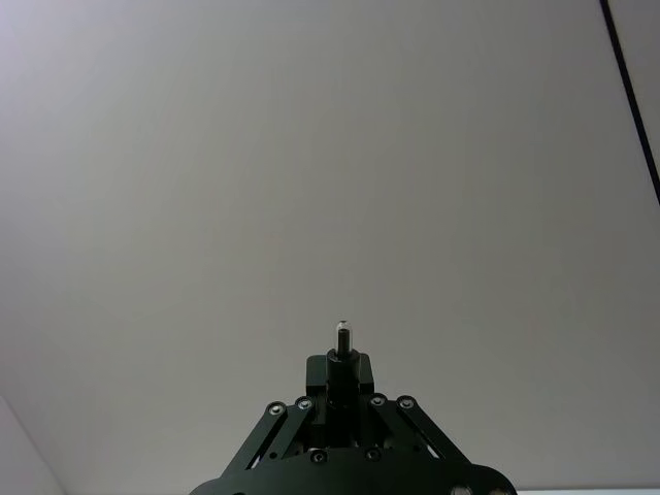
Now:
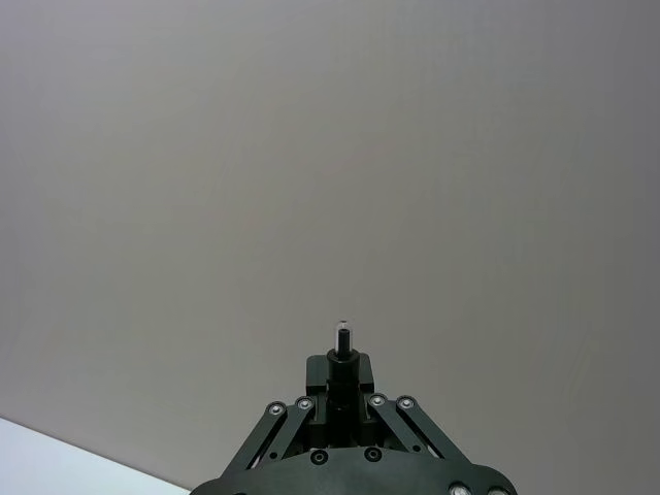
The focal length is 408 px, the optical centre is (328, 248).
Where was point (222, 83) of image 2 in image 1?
[180, 172]
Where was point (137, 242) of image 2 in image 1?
[172, 318]
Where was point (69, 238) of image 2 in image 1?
[120, 337]
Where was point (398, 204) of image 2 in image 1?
[347, 208]
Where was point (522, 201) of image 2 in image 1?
[433, 168]
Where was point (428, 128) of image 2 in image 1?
[341, 143]
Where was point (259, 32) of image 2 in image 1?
[190, 124]
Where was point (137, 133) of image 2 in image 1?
[136, 235]
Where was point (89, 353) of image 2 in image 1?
[173, 421]
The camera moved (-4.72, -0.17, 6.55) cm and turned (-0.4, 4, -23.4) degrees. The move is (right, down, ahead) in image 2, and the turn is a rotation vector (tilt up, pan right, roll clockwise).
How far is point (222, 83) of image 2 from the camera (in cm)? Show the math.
In image 1: (180, 172)
Lens distortion: small
With the camera's turn undone = (180, 172) rotated by (0.4, -4, 23.4) degrees = (192, 107)
Parallax in x = 192 - 222 = -30 px
Pixels from centre = 192 - 328 = -136 px
Depth = (focal length * move right - pixels from centre * move ahead) / parallax = (408 * (-4.72) - (-136) * 6.55) / (-30) = (-1925.76 - (-890.8)) / (-30) = -1034.96 / (-30) = 34.5 cm
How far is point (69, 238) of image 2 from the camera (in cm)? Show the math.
In image 1: (120, 337)
Lens distortion: small
With the camera's turn undone = (120, 337) rotated by (0.4, -4, 23.4) degrees = (65, 238)
Parallax in x = 65 - 69 = -4 px, too small to triangulate
Estimated depth ~ 47.0 cm
